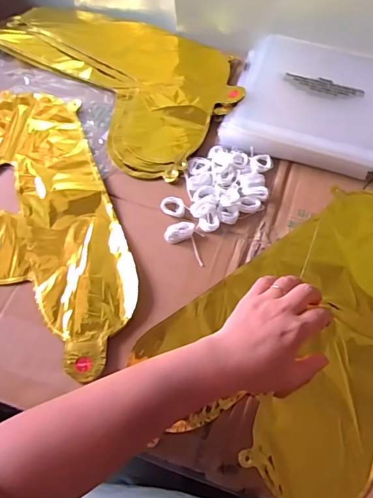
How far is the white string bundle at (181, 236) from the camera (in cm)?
48.2
